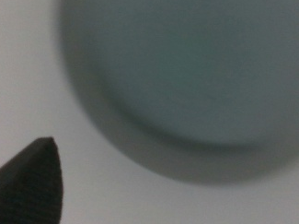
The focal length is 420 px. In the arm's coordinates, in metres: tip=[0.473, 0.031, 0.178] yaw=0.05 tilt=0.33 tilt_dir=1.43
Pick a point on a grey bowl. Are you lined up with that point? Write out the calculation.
Grey bowl: pixel (204, 30)
Where the gripper would land: (170, 100)
Offset right in the picture ≈ 0.022 m
Offset up in the picture ≈ 0.043 m
Picture right, in the arm's axes = (cos(yaw), sin(yaw)) = (cos(0.05), sin(0.05)) = (0.999, 0.050)
Picture up, in the arm's axes = (-sin(yaw), cos(yaw)) = (-0.050, 0.999)
Move = offset right · picture right + offset up · picture up = 0.022 · (0.999, 0.050) + 0.043 · (-0.050, 0.999) = (0.020, 0.044) m
Target = tip + move = (0.473, 0.031) + (0.020, 0.044) = (0.493, 0.075) m
Distance to move = √(0.020² + 0.044²) = 0.048 m
Lined up (within 0.02 m)? 0.048 ≥ 0.02, so no
